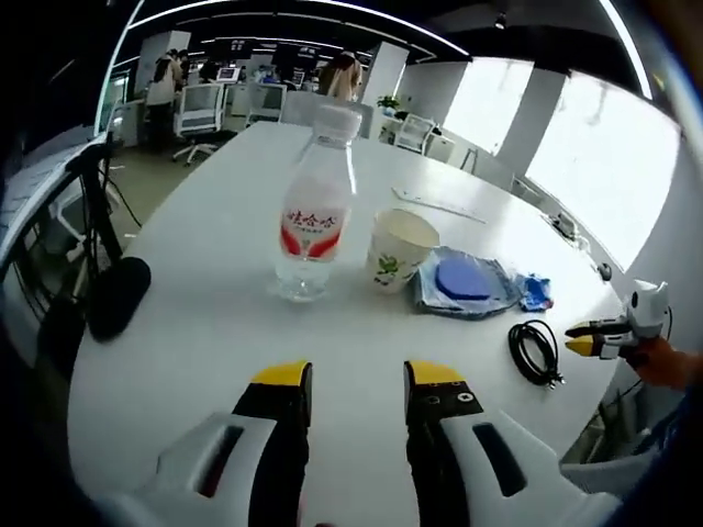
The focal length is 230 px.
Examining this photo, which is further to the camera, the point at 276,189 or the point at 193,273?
the point at 276,189

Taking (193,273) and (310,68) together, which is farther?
(310,68)

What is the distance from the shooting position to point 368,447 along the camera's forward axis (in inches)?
5.34

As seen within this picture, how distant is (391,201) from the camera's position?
0.468 metres

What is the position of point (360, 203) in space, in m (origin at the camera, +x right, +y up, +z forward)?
(0.004, 0.107, 0.418)

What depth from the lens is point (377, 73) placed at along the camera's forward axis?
3.900 metres

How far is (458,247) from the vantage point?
1.335ft

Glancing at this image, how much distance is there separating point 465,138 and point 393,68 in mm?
2576

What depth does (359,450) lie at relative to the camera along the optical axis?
0.433 feet

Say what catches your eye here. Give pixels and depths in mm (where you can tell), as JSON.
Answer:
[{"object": "big windows", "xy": [571, 132]}, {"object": "white counter", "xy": [220, 329], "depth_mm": 171}]

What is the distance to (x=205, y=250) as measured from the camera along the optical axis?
0.751 ft

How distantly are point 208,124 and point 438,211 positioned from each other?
264.3 cm

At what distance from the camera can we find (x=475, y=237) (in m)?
0.470

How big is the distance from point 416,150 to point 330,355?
3.424m

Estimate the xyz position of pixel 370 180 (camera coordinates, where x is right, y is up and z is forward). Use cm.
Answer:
(2.9, 19.3, 52.7)

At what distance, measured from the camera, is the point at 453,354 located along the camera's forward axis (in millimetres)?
225

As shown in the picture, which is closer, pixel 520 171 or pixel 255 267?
pixel 255 267

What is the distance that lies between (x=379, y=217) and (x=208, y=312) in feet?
0.639
